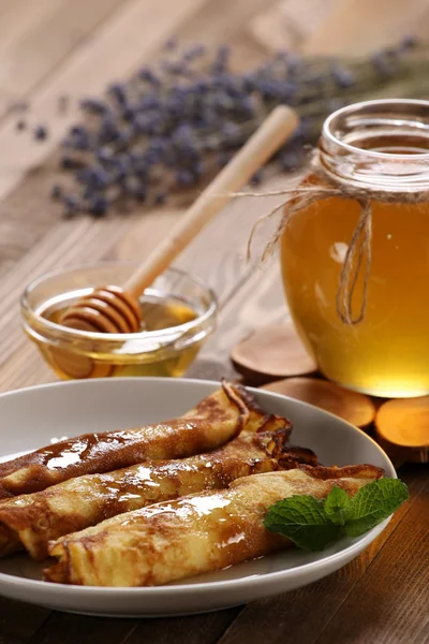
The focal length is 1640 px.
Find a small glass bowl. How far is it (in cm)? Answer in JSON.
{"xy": [117, 347], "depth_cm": 71.7}
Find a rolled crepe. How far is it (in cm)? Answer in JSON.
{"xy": [192, 529], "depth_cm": 58.6}
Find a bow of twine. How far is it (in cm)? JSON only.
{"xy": [354, 248], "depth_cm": 67.5}
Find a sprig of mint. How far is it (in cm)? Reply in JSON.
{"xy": [335, 513], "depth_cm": 59.7}
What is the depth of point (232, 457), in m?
0.636
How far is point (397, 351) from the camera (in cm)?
69.2
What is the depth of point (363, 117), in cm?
70.9
